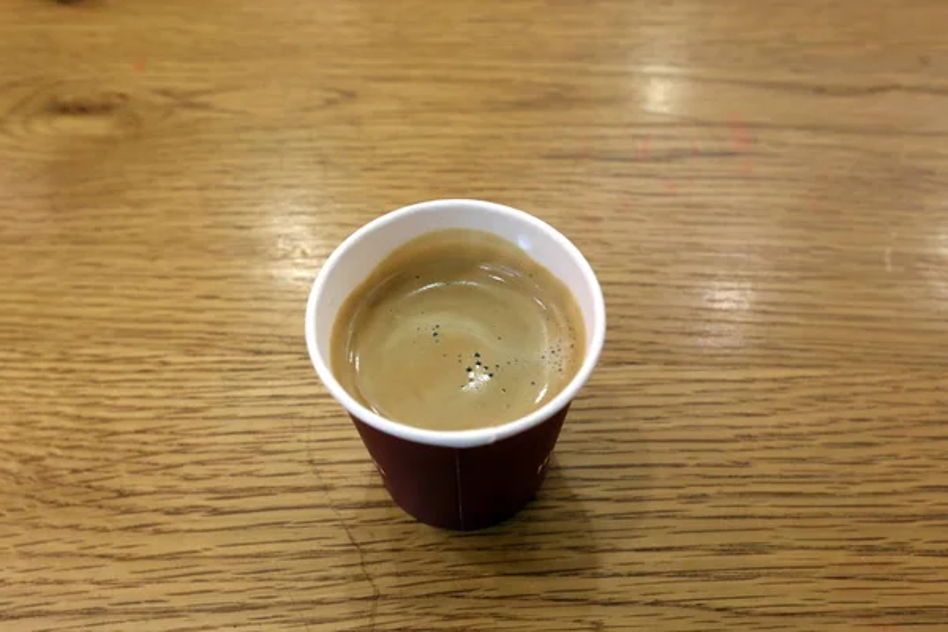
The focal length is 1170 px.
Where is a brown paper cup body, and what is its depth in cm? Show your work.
Location: (463, 474)
Edges: (383, 477), (545, 470)
Size in the image = √((545 − 383)² + (477 − 470)²) = 162 px
Physical size ≈ 4.2 cm
Depth = focal length × physical size ÷ size in the image = 1170 × 4.2 ÷ 162 = 30.3 cm
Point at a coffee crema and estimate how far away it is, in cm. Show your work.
Location: (457, 334)
Edges: (334, 343), (580, 324)
Size in the image = √((580 − 334)² + (343 − 324)²) = 247 px
Physical size ≈ 6.9 cm
Depth = focal length × physical size ÷ size in the image = 1170 × 6.9 ÷ 247 = 32.7 cm
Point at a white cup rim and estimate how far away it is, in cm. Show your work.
Location: (457, 433)
Edges: (308, 342), (602, 332)
Size in the image = √((602 − 308)² + (342 − 332)²) = 294 px
Physical size ≈ 6.9 cm
Depth = focal length × physical size ÷ size in the image = 1170 × 6.9 ÷ 294 = 27.5 cm
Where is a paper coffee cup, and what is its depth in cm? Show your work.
Location: (457, 455)
Edges: (441, 203), (470, 528)
Size in the image = √((470 − 441)² + (528 − 203)²) = 326 px
Physical size ≈ 8.5 cm
Depth = focal length × physical size ÷ size in the image = 1170 × 8.5 ÷ 326 = 30.5 cm
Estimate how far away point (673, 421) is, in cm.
34.5
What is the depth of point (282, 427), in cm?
34.5
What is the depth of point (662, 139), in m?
0.42
